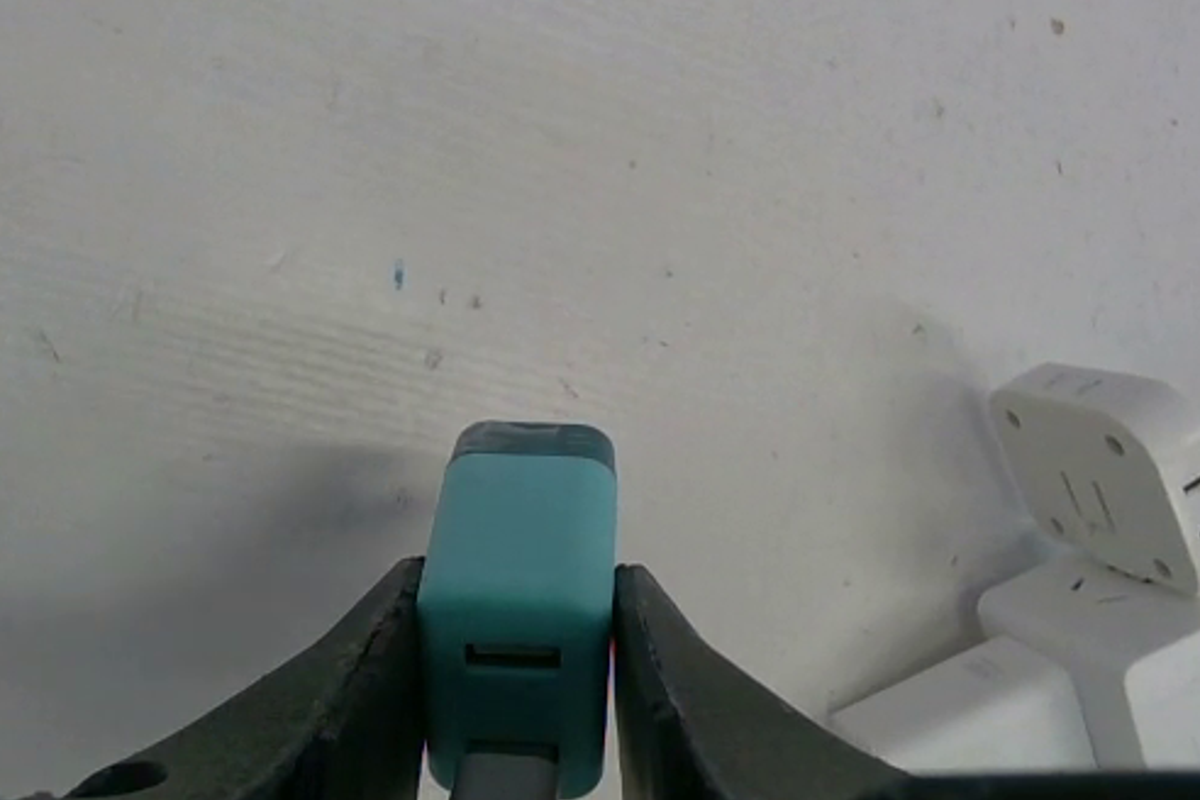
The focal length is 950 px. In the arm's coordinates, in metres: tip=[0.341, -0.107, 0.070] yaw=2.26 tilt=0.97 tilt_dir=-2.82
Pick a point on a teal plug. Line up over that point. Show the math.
Teal plug: pixel (515, 576)
Spot straight below the gripper: (526, 581)
Offset right in the image ≈ -0.012 m
Offset up in the image ≈ 0.003 m
Image right, in the arm's axes = (cos(yaw), sin(yaw)) = (cos(2.26), sin(2.26)) = (-0.636, 0.772)
Image up, in the arm's axes = (-sin(yaw), cos(yaw)) = (-0.772, -0.636)
Move = offset right · image right + offset up · image up = -0.012 · (-0.636, 0.772) + 0.003 · (-0.772, -0.636) = (0.005, -0.011) m
Target = tip + move = (0.341, -0.107) + (0.005, -0.011) = (0.346, -0.118) m
Length of the move = √(0.005² + (-0.011)²) = 0.012 m
Lined up before the move (within 0.02 m)? 0.012 < 0.02, so yes
